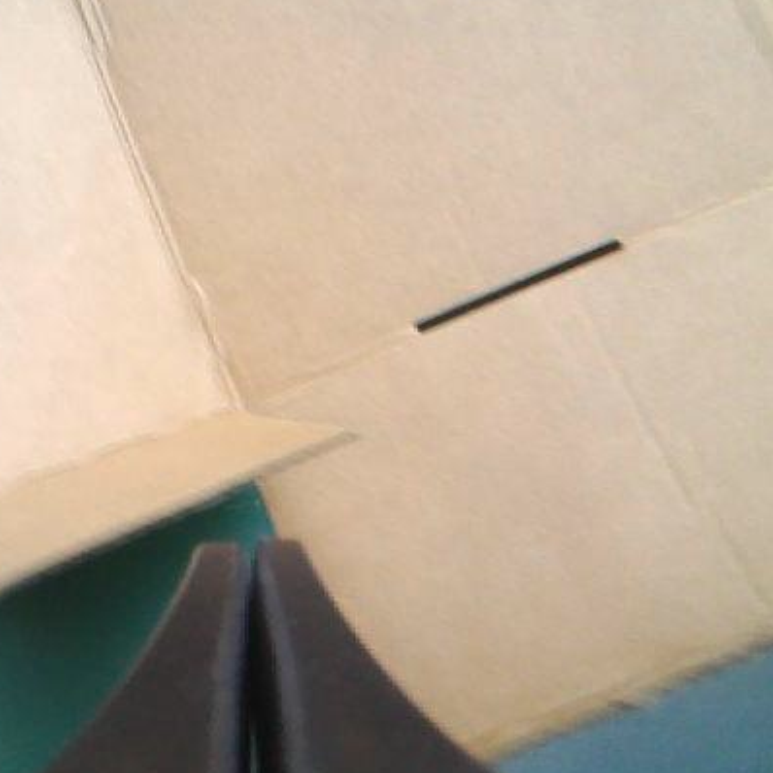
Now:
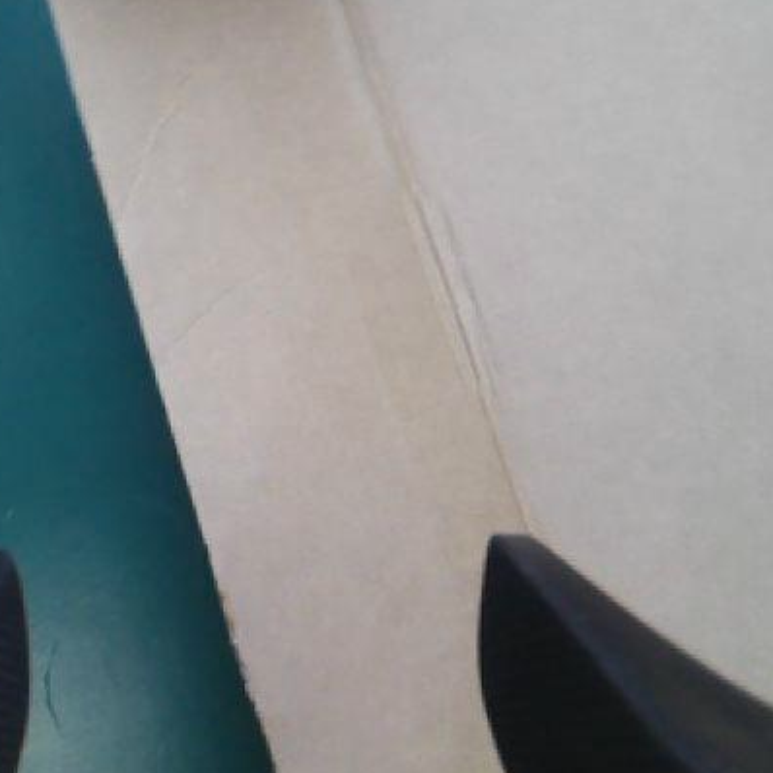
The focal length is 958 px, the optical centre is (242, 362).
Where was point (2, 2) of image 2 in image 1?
out of view
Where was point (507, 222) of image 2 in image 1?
[134, 0]
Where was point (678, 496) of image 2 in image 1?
[308, 207]
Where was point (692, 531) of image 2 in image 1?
[324, 234]
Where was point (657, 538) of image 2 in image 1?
[294, 246]
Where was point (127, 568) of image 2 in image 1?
out of view
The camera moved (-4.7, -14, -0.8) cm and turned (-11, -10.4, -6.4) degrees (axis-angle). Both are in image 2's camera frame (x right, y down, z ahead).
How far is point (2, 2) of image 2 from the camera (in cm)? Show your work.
Same point in image 1: out of view, so can't triangulate
Estimated depth ≈ 34.8 cm
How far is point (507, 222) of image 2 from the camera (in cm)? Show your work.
Same point in image 1: (134, 0)
Lens distortion: small
With the camera's turn undone = (134, 0) rotated by (11, 10.4, 6.4) degrees = (363, -231)
Disparity in y = -231 - 222 = -453 px
Pixels from centre = -231 - 362 = -593 px
Depth = (focal length · move down - pixels from centre · move ahead) / disparity = (958 · (-14) - (-593) · (-0.8)) / (-453) = (-13412 - 474.4) / (-453) = -13886.4 / (-453) = 30.7 cm
